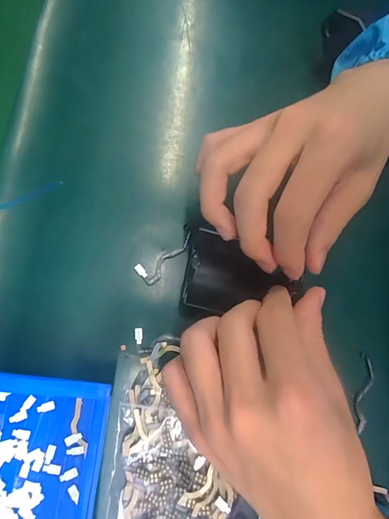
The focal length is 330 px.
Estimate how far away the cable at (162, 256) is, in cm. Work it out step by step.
Endpoints: (138, 275), (191, 231)
Actual size: about 5.0 cm
Apparent size = sqrt((191 - 138)^2 + (275 - 231)^2) = 69 px
Distance = focal length * actual size / apparent size = 330 * 5.0 / 69 = 23.9 cm
